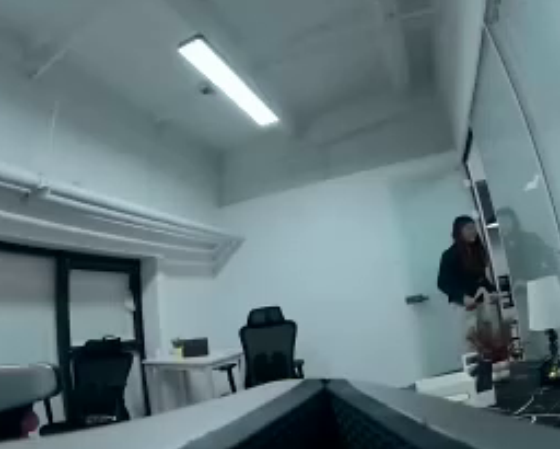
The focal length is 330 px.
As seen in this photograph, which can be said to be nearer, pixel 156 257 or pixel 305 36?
pixel 305 36

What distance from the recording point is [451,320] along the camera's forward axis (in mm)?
2967

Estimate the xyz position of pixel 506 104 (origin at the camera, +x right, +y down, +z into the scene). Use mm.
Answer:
(1171, -640, 1433)

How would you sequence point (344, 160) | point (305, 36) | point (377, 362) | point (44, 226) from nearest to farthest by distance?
point (44, 226) < point (305, 36) < point (377, 362) < point (344, 160)

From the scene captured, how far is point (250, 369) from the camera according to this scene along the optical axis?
9.283 ft

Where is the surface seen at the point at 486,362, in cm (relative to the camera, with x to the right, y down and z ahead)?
(70.0, 48.5, 96.0)

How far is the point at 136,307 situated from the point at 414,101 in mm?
3943

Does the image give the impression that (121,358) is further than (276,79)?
No

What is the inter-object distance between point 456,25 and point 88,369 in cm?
385.8

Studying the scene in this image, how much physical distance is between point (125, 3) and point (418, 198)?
10.796 ft

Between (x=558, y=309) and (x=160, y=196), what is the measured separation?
3728 mm

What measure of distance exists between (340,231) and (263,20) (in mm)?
2302

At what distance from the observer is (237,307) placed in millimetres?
4130

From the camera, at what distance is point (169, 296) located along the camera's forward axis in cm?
363.4

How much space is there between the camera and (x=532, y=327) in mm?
962

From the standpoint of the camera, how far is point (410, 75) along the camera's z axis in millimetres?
3491

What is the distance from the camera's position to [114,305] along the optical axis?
10.865 feet

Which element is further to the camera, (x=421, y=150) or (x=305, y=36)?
(x=421, y=150)

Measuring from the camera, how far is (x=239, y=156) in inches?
180.71

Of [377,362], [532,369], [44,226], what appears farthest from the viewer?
[377,362]

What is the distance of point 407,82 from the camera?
137.25 inches

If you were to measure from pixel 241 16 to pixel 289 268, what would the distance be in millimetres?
2693

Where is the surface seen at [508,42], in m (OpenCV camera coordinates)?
(1.023, -0.844, 1.182)
